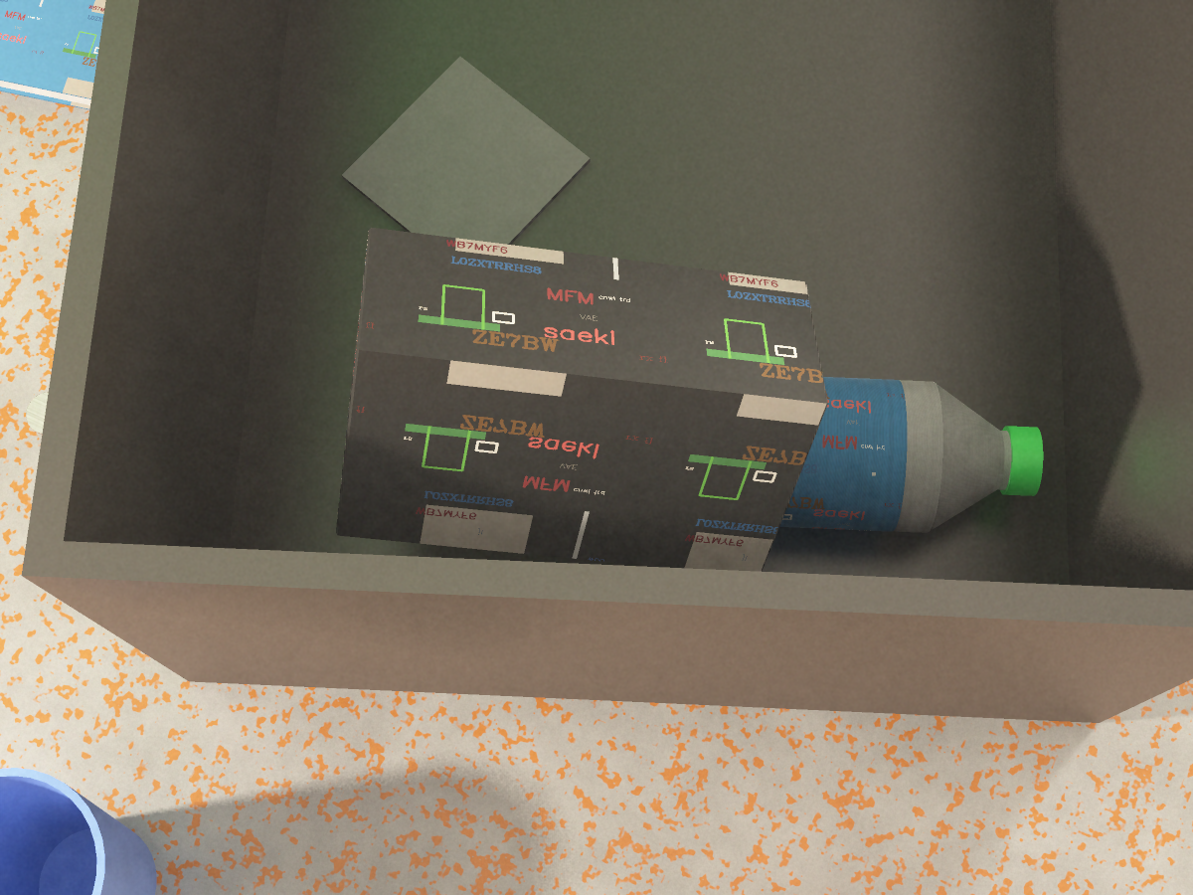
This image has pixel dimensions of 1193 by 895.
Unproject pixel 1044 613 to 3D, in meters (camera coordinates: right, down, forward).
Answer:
(0.140, 0.052, 0.530)

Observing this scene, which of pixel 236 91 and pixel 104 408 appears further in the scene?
pixel 236 91

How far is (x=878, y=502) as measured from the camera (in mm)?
710

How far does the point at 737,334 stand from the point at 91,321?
0.733 feet

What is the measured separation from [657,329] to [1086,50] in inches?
11.39

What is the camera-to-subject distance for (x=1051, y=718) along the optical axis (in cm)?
73.1

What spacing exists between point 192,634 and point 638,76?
1.190ft

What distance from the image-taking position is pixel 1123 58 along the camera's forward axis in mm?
700

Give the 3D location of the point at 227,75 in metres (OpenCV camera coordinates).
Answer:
(-0.158, -0.159, 0.723)

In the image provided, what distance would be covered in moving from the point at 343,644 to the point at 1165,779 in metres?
0.36

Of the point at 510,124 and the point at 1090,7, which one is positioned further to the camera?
the point at 510,124

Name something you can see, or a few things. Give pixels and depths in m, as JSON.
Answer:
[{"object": "tile", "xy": [466, 162], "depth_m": 0.811}]

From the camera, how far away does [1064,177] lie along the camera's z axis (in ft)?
2.60

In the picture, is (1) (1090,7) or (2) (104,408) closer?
(2) (104,408)

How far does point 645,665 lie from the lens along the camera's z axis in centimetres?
64.8

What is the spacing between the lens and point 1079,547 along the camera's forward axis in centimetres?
73.8

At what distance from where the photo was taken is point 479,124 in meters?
0.82

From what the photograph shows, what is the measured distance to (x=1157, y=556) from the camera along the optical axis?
2.059 feet
